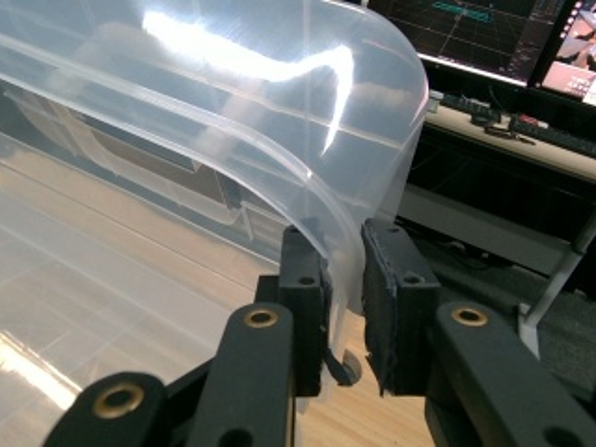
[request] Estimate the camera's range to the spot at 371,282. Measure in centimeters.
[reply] approx. 9.1 centimeters
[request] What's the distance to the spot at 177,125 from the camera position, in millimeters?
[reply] approx. 110 millimeters
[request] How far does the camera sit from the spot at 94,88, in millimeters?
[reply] approx. 123 millimeters
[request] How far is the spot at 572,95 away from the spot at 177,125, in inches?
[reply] approx. 60.2 inches
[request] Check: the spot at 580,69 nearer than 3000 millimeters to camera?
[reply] yes
